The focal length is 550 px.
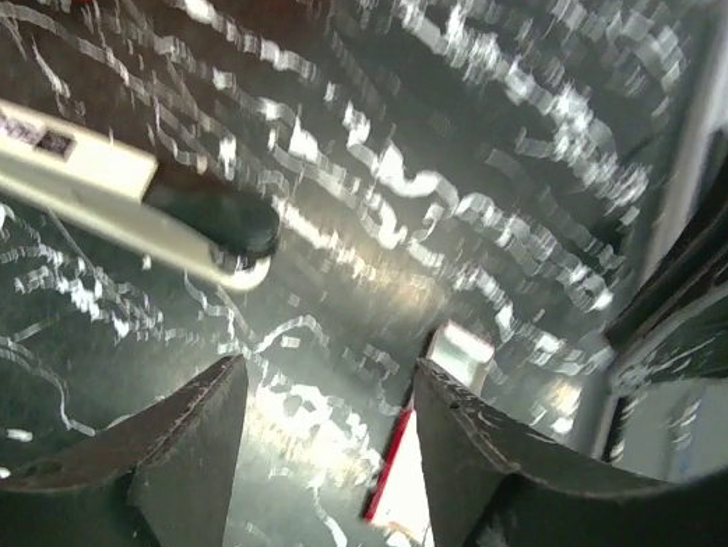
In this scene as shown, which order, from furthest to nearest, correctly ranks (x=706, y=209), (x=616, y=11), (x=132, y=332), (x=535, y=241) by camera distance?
(x=616, y=11)
(x=535, y=241)
(x=132, y=332)
(x=706, y=209)

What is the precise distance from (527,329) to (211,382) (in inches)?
11.75

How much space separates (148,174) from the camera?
245 millimetres

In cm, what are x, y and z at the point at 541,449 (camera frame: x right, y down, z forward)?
(2.8, 2.8, 8.7)

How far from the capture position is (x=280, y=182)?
32.9 cm

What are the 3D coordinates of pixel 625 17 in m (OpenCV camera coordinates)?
(0.237, -0.232, 0.517)

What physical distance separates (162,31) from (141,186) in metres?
0.133

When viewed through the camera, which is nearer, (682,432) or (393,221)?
(393,221)

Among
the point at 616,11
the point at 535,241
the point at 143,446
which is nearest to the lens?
the point at 143,446

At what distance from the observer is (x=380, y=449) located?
313 mm

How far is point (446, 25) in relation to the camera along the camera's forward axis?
41.9 centimetres

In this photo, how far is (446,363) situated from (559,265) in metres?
0.129

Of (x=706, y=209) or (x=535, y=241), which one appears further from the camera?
(x=535, y=241)

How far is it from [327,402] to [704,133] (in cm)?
43.6

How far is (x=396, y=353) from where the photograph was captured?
333mm

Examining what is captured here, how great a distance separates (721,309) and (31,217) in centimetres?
29.9

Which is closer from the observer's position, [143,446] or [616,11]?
[143,446]

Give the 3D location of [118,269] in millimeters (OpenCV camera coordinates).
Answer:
(-128, -2, 277)

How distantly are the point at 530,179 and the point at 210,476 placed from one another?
363 mm

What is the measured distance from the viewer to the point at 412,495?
30.3 centimetres

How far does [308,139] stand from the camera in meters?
0.345

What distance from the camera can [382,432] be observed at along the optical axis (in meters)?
0.316

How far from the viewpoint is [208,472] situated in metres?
0.106
